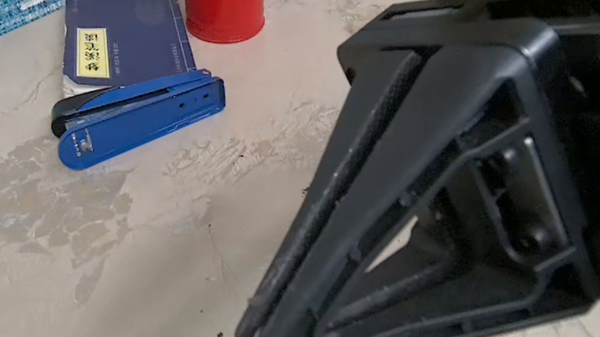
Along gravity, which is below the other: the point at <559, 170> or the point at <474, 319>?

The point at <474, 319>

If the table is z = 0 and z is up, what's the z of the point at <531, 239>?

0.214 meters

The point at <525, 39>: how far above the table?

0.255 meters

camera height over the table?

0.310 meters

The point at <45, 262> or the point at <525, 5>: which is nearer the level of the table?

The point at <45, 262>

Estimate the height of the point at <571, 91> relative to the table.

0.244 meters

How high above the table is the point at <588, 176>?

0.227 meters

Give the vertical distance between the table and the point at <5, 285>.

0.000 meters

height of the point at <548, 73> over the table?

0.249 meters

